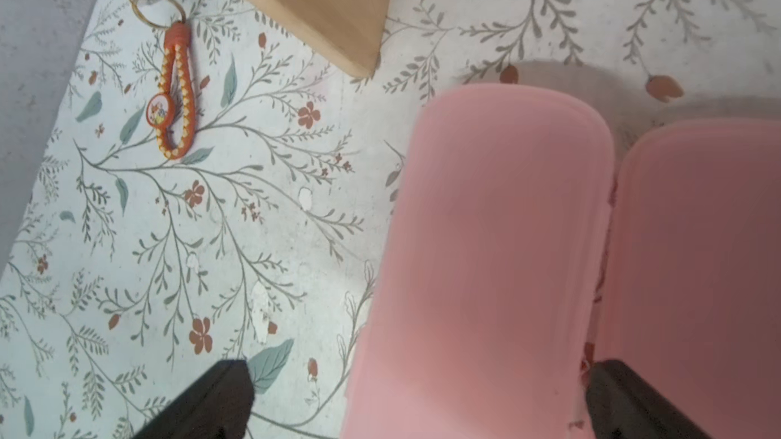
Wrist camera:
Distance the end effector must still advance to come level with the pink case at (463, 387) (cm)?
Around 3.4 cm

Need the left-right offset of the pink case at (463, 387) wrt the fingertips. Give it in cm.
1.6 cm right

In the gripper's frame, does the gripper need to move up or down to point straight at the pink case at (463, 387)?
Down

